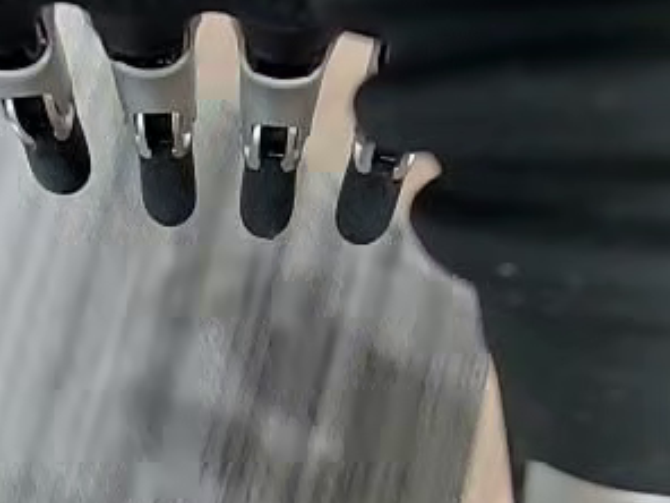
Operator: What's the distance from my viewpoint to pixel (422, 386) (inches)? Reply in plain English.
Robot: Roughly 24.9 inches.
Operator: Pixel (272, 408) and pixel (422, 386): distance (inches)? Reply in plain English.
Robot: 5.3 inches or so.
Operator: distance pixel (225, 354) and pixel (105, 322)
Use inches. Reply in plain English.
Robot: 4.2 inches
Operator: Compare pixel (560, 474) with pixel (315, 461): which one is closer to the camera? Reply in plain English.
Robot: Should be pixel (560, 474).
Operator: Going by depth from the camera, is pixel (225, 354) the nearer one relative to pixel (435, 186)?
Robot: nope
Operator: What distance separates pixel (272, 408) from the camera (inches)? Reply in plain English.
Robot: It's 23.3 inches away.
